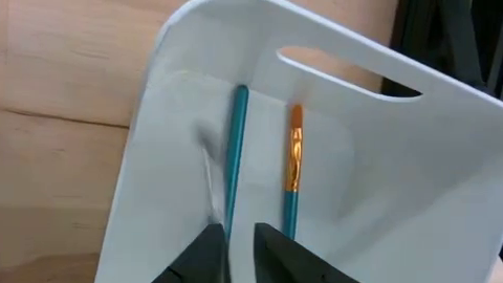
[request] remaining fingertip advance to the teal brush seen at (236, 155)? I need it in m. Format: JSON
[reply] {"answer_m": 0.062}
